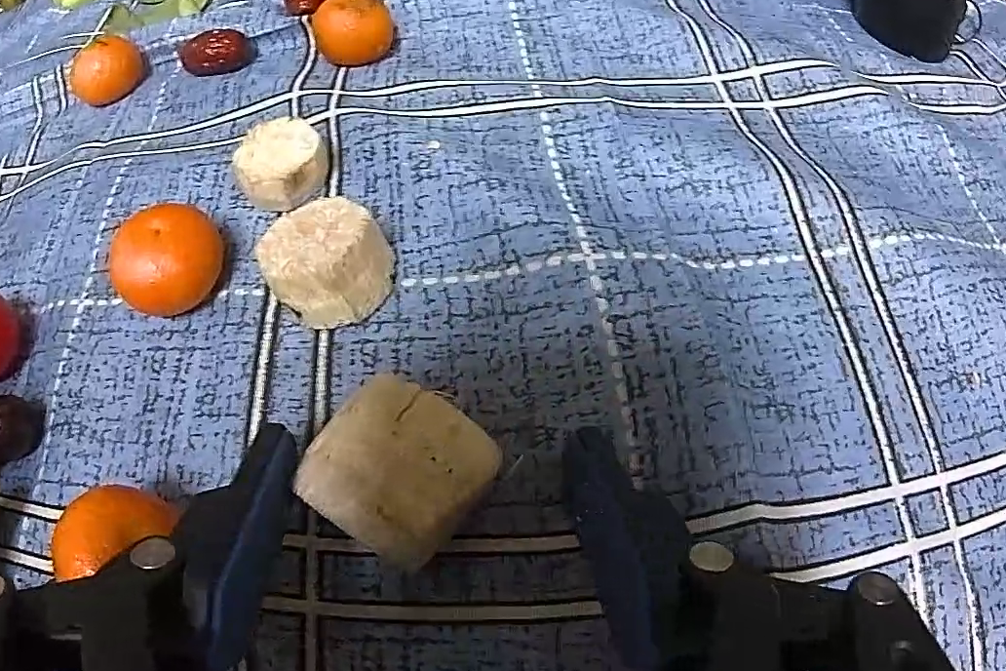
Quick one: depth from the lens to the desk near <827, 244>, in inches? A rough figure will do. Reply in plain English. The distance between the lens and the desk near <827, 244> is 6 in.
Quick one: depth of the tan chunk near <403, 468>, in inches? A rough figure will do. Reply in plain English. The distance between the lens and the tan chunk near <403, 468> is 4 in.
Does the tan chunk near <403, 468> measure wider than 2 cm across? yes
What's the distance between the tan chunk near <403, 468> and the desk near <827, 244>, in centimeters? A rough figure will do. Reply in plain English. The distance separating the tan chunk near <403, 468> and the desk near <827, 244> is roughly 13 cm.
